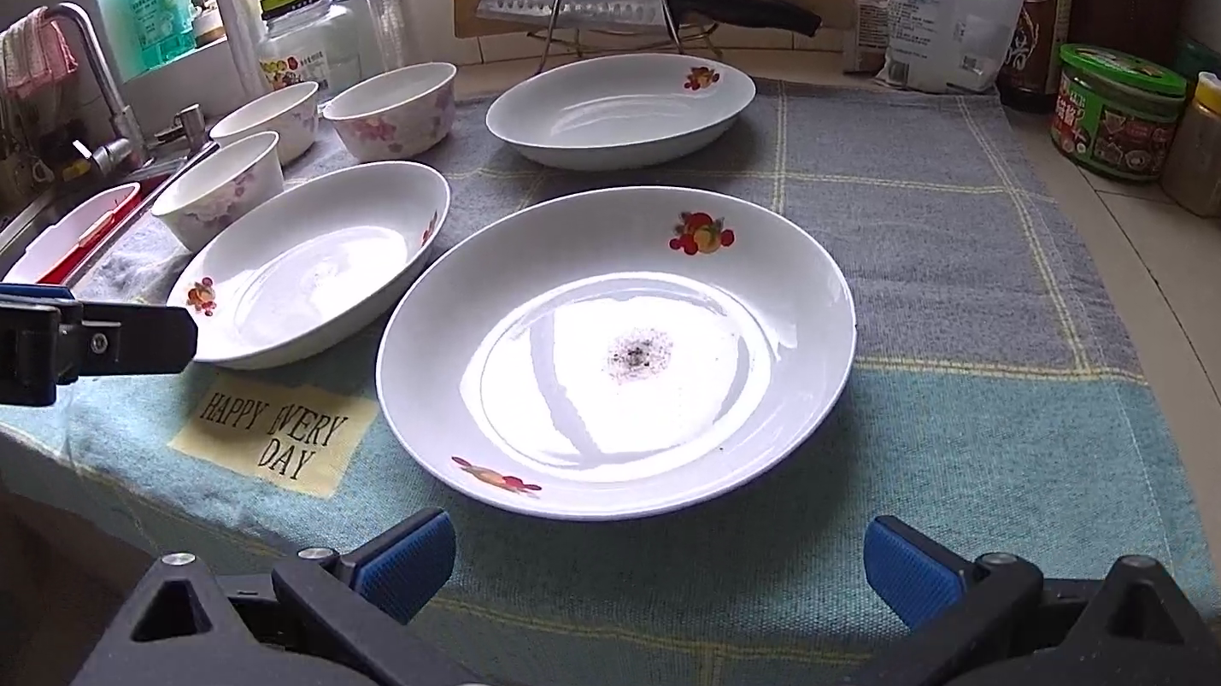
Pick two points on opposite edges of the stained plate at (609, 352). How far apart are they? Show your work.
Real size: about 17.5 cm
Opposite edges: (378, 382), (855, 326)
Size in the image = sqrt((855 - 378)^2 + (382 - 326)^2) = 480 px
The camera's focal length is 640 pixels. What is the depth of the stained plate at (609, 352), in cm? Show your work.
Distance from the camera = focal length * real size / size in the image = 640 * 17.5 / 480 = 23.3 cm
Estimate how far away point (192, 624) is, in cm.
7.0
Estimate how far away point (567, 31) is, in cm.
49.3
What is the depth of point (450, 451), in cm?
20.9
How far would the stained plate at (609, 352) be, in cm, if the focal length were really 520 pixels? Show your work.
Distance from the camera = focal length * real size / size in the image = 520 * 17.5 / 480 = 19.0 cm
